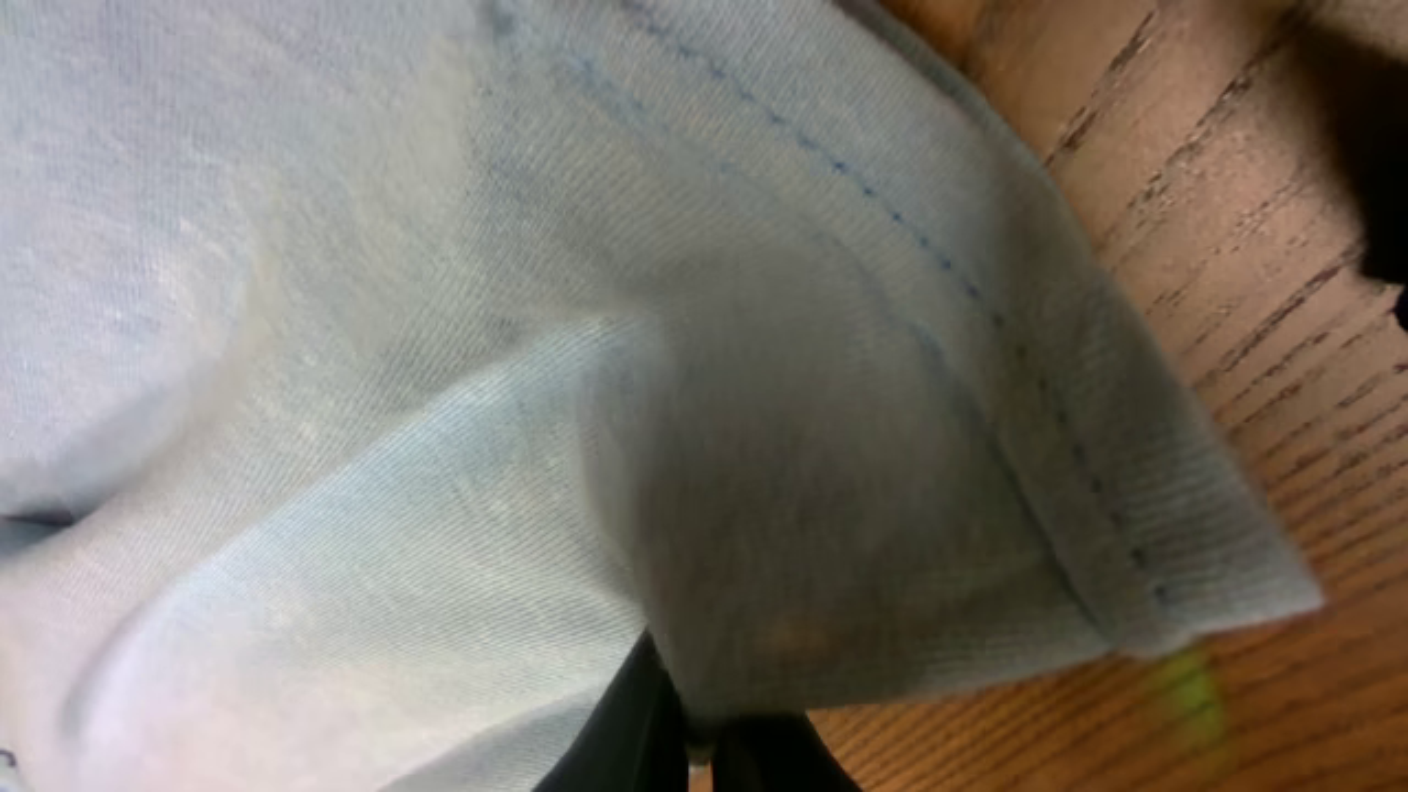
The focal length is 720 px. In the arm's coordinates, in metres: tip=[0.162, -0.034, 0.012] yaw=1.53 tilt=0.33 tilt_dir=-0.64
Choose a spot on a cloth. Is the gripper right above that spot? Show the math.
Cloth: at (568, 320)
Going straight down, the gripper lands at: (722, 537)
Gap right in the picture ≈ -0.020 m
Gap up in the picture ≈ 0.036 m
Picture right, in the arm's axes = (cos(yaw), sin(yaw)) = (cos(1.53), sin(1.53)) = (0.041, 0.999)
Picture up, in the arm's axes = (-sin(yaw), cos(yaw)) = (-0.999, 0.041)
Move = gap right × picture right + gap up × picture up = -0.020 × (0.041, 0.999) + 0.036 × (-0.999, 0.041) = (-0.037, -0.019) m
New position = tip + move = (0.162, -0.034) + (-0.037, -0.019) = (0.125, -0.053) m
Distance to move = √((-0.037)² + (-0.019)²) = 0.042 m
Lined up (within 0.02 m)? 0.042 ≥ 0.02, so no
